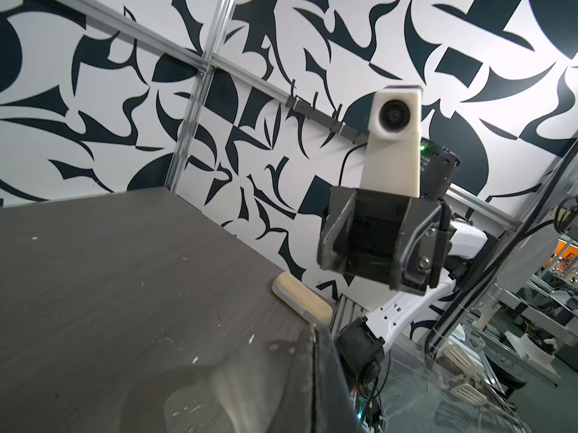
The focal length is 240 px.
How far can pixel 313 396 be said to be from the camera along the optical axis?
6.7 centimetres

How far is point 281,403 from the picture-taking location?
0.067m

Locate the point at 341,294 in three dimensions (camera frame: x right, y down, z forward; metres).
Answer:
(0.180, 0.242, 0.802)

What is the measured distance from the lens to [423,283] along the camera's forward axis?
0.171 metres

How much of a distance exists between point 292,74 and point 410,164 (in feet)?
2.173

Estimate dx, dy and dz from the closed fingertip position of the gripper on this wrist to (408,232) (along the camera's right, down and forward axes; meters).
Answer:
(0.071, -0.037, 0.058)

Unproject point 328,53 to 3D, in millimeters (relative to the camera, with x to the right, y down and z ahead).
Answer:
(117, -441, 677)

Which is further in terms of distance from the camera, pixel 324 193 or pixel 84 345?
pixel 324 193

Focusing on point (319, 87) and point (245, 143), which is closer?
point (319, 87)

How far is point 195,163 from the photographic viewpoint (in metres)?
0.914

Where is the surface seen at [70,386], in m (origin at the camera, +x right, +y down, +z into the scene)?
(-0.284, 0.208, 0.359)

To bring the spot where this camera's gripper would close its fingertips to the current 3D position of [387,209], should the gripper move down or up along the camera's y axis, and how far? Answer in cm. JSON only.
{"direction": "up", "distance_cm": 5.2}

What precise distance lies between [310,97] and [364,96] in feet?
0.528

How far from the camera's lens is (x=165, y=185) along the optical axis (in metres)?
0.939

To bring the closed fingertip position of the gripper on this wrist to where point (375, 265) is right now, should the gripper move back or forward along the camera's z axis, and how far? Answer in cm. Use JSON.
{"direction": "forward", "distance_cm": 8.7}

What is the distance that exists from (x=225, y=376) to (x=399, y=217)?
1.370 ft

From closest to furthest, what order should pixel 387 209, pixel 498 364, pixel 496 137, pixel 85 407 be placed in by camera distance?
pixel 387 209 → pixel 85 407 → pixel 496 137 → pixel 498 364

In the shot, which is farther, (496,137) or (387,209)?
(496,137)

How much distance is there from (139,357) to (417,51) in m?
0.861

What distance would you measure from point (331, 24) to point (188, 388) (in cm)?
84.9

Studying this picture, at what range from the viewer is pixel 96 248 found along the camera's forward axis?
22.16 inches

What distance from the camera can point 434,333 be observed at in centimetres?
70.4

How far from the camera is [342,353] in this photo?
0.450m

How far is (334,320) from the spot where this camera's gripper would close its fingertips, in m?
0.636

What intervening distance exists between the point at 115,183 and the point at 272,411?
2.884 feet

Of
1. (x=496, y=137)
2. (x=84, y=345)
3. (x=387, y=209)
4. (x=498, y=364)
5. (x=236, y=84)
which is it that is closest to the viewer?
(x=387, y=209)

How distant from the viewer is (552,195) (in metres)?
0.519
